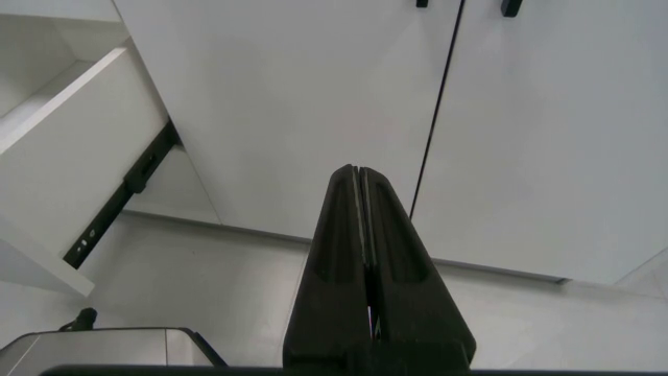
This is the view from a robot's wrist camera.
(1) Can you tell how much farther the camera is from the white cabinet doors located at (313,104) than from the spot at (606,60) (centimeters)? Roughly is fine.
Solution: around 12 cm
(2) What's the straight distance from the spot at (118,185) over to the white cabinet doors located at (313,104) (centimeters)? Roughly is fine.
Solution: around 28 cm
(3) How far into the scene is the spot at (596,221), counting from the camera (centimeters)? Roughly is fine.
Solution: around 48 cm
(4) Does the spot at (641,337) lie beyond 40 cm of the camera?
Solution: yes
(5) What's the 3D distance the spot at (641,337) to the spot at (214,113) (centimeters)? Roughly is fine.
Solution: around 81 cm
(6) Which sits closer to the camera, the spot at (267,168) or the spot at (357,27), in this frame?
Solution: the spot at (357,27)
(7) please estimate depth for the spot at (214,113)
I need it in centimeters. Roughly is fine.
Solution: around 48 cm
(8) What distance is the spot at (118,185) from the camera at (centimeters)? Roughly is fine.
Solution: around 46 cm
